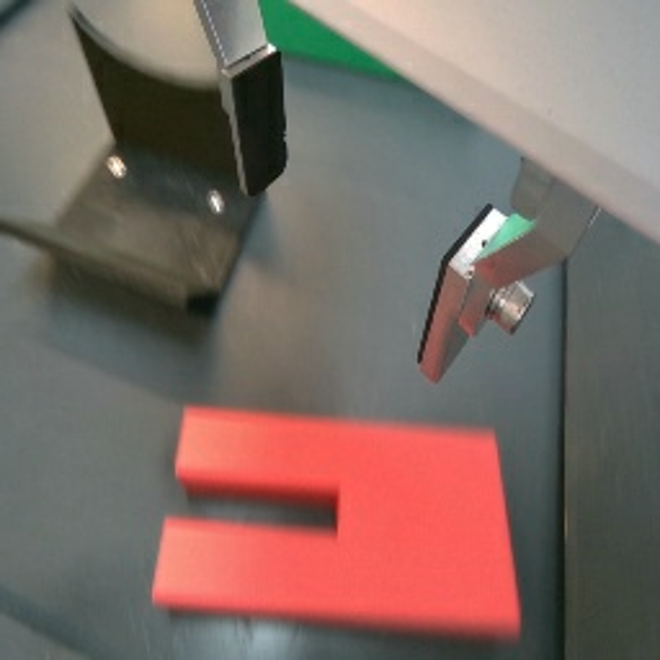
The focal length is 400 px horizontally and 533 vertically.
Operator: Tell me the depth offset from the surface at (x=68, y=589) to the surface at (x=143, y=436). [centimeters] Just the number.
Robot: 3.0
Operator: Tell me the depth offset from the surface at (x=63, y=444) to the surface at (x=403, y=130). [centimeters] Just the number.
Robot: 11.3
Operator: Tell me the depth offset from the surface at (x=256, y=573) to the surface at (x=431, y=230). [centimeters] Just the number.
Robot: 11.3
Operator: Tell me the distance between the surface at (x=63, y=444) and the surface at (x=68, y=589). [centimeters] Just the number.
Robot: 5.5
Operator: What's the camera's distance to the surface at (x=47, y=277), in centimeters? Just the number.
Robot: 25.3
